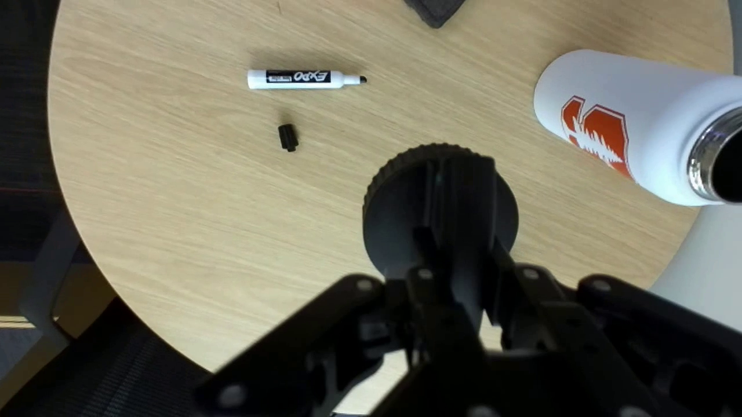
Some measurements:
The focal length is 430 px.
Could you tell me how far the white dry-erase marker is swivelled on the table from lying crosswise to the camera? 0 degrees.
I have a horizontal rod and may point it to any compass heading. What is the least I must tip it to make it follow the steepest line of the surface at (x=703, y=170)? 89 degrees.
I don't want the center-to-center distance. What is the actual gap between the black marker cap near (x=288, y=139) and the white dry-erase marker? 39 millimetres.
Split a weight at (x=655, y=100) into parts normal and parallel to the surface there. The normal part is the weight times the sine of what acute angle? 1 degree.
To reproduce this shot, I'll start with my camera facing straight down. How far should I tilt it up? 26 degrees.
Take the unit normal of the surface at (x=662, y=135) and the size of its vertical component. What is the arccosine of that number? 71 degrees.
